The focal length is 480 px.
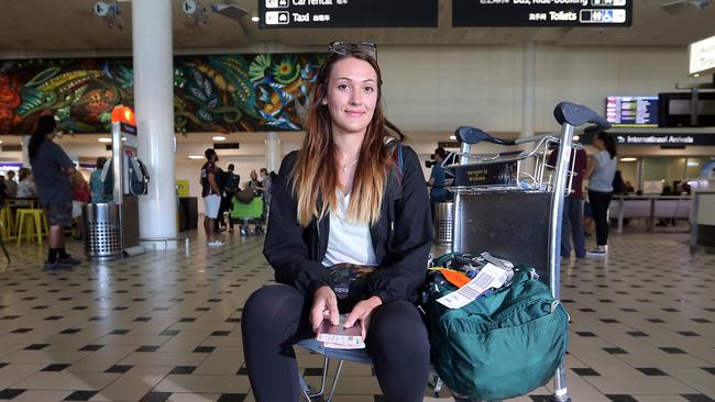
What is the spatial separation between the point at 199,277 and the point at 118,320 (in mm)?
1752

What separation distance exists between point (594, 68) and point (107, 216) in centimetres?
1387

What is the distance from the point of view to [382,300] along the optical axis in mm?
1280

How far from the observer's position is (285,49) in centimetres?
1395

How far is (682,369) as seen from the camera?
253 centimetres

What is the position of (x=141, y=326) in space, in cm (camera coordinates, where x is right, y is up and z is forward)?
(-149, -87, 330)

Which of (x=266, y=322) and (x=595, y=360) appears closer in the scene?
(x=266, y=322)

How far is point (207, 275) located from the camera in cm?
535

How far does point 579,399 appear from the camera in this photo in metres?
2.14

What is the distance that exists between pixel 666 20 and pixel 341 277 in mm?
13771

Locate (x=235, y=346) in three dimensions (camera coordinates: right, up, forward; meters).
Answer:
(-0.73, -0.88, 2.88)

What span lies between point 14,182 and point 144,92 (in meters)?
6.33

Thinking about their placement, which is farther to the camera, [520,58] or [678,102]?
[520,58]

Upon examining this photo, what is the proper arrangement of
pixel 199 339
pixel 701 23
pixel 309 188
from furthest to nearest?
pixel 701 23, pixel 199 339, pixel 309 188

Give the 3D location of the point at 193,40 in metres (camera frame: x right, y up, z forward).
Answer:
(-4.53, 4.44, 13.16)

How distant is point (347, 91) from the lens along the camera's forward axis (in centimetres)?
148

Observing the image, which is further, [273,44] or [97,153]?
[97,153]

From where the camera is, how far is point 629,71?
47.1ft

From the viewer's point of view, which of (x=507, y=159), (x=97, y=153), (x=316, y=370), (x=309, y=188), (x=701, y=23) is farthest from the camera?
(x=97, y=153)

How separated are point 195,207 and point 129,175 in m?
6.16

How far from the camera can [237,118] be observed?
45.5 ft

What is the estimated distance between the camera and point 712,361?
8.71 ft

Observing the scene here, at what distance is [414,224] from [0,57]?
1718 centimetres
